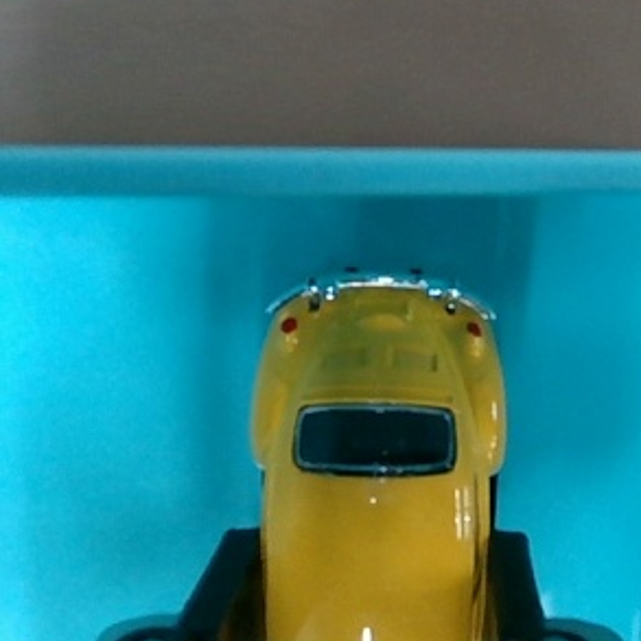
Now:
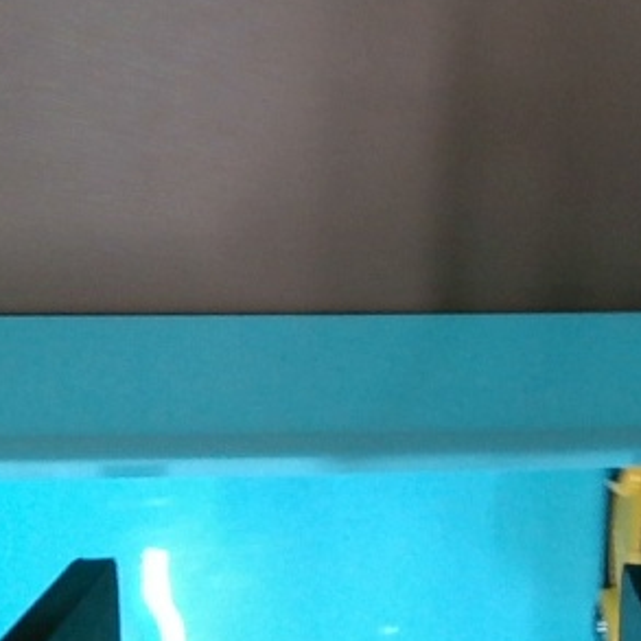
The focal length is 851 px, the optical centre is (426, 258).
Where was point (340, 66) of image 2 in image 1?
out of view
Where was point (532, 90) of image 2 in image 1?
out of view
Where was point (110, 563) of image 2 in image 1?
on the gripper
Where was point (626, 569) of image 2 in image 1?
on the gripper
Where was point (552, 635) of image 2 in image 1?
out of view
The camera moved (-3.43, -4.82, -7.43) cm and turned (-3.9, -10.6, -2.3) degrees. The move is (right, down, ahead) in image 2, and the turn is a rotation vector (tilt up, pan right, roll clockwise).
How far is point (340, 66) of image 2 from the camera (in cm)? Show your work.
Match in image 1: out of view, so can't triangulate
Depth by eye ≈ 23.0 cm
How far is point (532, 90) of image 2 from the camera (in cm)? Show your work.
Match in image 1: out of view, so can't triangulate
Depth by eye ≈ 23.7 cm
